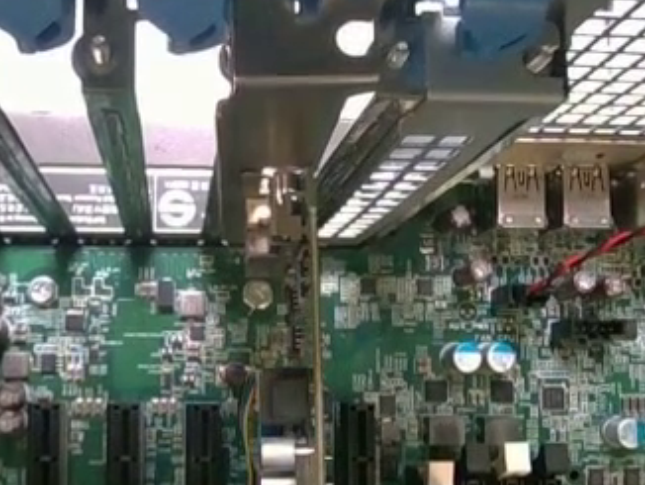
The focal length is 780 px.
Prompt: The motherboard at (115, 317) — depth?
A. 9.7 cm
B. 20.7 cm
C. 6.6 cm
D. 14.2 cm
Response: B.

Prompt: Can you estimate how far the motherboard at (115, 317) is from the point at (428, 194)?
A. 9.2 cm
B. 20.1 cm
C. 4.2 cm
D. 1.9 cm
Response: A.

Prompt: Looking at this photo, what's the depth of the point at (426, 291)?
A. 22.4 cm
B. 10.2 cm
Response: A.

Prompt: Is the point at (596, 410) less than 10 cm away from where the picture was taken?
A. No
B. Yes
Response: A.

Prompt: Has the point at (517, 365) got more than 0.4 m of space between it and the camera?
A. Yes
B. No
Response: B.

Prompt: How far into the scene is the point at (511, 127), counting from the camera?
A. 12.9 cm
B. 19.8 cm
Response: A.

